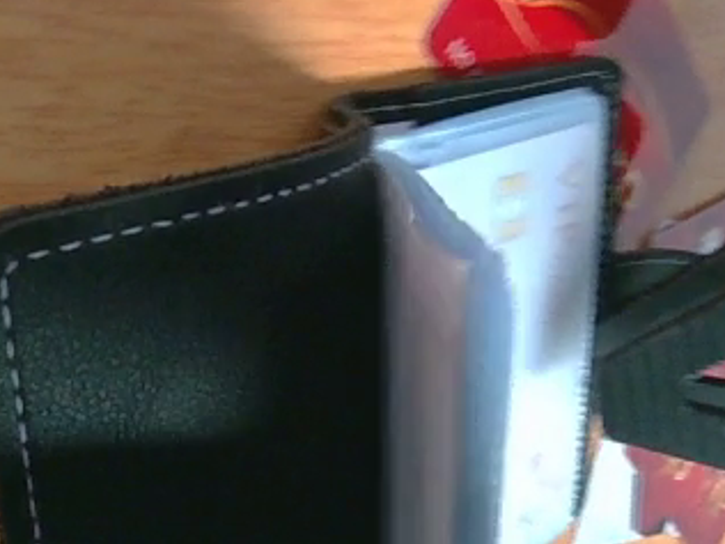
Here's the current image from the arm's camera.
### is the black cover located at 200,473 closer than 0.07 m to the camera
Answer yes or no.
no

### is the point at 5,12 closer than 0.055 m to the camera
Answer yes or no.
no

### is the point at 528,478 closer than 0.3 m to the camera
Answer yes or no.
yes

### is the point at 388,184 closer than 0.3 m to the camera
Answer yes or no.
yes

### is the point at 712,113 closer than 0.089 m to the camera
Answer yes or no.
no

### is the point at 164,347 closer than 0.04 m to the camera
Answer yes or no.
no

